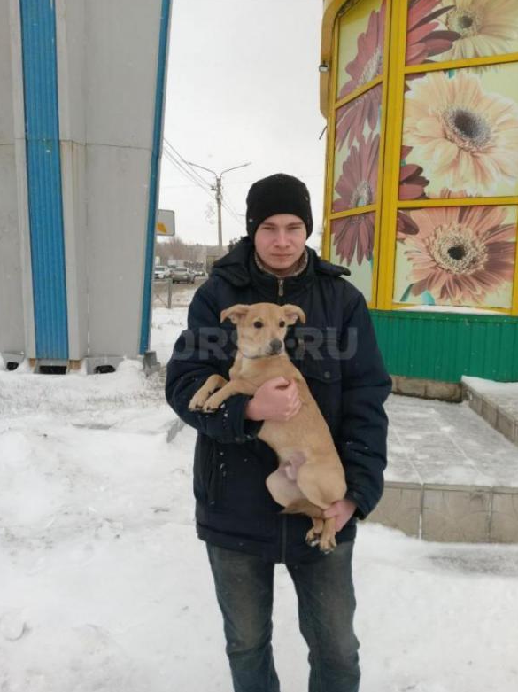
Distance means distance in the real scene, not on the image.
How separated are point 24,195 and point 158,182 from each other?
1.96m

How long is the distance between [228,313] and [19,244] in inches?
270

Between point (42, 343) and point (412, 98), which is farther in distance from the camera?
point (42, 343)

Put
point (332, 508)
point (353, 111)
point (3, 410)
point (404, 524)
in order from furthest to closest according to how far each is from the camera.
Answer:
1. point (353, 111)
2. point (3, 410)
3. point (404, 524)
4. point (332, 508)

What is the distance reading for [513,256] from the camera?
18.9ft

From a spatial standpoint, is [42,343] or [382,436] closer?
[382,436]

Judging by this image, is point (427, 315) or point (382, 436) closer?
point (382, 436)

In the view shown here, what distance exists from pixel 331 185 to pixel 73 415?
4947mm

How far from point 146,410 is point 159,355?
3.85m

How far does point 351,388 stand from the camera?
1889mm

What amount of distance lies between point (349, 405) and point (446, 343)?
461 cm

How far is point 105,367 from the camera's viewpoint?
25.6 ft

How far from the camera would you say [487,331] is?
5849mm

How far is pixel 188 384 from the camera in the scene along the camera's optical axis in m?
1.85

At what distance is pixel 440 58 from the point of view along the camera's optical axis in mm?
5895

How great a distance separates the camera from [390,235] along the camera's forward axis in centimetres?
628

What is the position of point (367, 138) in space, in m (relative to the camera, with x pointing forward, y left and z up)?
(6.65, -1.45, 2.75)

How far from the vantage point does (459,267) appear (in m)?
6.03

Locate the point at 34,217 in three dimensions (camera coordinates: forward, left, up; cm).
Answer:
(720, 321, 184)

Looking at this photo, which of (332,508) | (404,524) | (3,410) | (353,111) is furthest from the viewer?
(353,111)

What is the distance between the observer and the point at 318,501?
1.76 m

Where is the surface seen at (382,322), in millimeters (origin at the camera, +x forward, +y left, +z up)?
(6438, -1580, 307)

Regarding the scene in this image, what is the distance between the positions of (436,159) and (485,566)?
4.64 m
